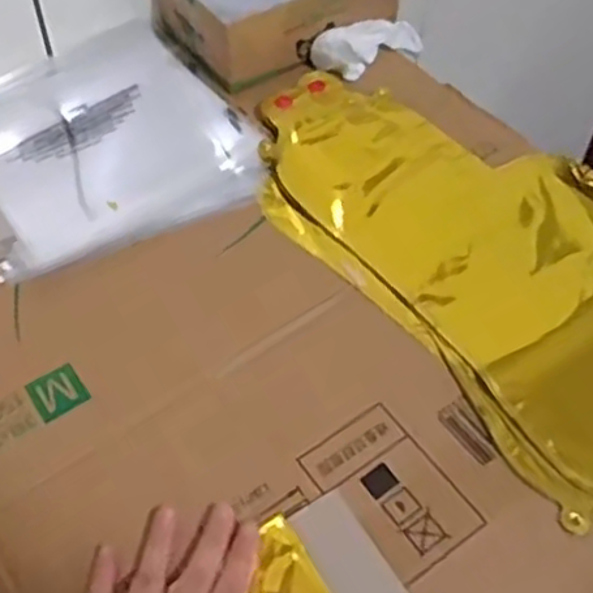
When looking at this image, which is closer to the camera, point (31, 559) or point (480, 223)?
point (31, 559)

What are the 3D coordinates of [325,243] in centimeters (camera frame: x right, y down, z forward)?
(2.0, -3.9, 59.6)

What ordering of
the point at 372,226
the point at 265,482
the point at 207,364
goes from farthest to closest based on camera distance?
the point at 372,226 > the point at 207,364 > the point at 265,482

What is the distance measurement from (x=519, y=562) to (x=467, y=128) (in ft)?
1.13

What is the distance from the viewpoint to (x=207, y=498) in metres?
0.50

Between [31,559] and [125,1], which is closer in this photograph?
[31,559]

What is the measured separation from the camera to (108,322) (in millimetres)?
554

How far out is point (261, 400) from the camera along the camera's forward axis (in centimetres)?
53.5

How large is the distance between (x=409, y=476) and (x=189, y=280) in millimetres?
197

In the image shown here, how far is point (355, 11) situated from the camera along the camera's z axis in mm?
711

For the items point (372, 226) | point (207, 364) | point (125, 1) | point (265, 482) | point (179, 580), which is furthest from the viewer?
point (125, 1)

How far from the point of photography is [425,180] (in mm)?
624

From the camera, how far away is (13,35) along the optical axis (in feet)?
2.21

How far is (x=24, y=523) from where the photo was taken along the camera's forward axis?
47.6 cm

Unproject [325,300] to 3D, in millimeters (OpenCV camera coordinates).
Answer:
(19, 2, 574)

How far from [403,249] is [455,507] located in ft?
0.60

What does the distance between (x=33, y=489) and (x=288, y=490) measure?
0.15 meters

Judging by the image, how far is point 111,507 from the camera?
1.601 ft

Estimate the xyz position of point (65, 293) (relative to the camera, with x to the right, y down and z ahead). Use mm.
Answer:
(-162, -1, 562)

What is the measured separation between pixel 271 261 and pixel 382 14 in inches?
10.74

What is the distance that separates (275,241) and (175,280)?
0.261ft

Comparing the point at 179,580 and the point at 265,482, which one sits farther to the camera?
the point at 265,482

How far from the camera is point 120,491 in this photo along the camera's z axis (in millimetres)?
495
